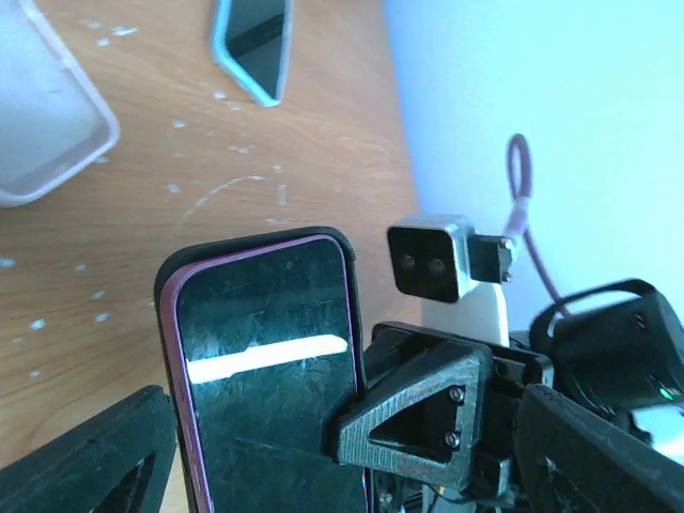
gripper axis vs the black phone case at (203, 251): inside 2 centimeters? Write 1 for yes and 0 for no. 0
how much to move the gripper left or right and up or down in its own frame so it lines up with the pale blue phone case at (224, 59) 9.0 centimeters left, 7.6 centimeters up.
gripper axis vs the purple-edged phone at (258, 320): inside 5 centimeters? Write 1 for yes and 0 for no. 1
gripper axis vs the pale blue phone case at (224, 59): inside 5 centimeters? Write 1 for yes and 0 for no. 0
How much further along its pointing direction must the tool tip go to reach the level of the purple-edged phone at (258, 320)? 4.0 centimeters.
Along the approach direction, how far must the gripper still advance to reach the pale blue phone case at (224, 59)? 27.5 centimeters.
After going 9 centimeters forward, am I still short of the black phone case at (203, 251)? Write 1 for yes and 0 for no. 0
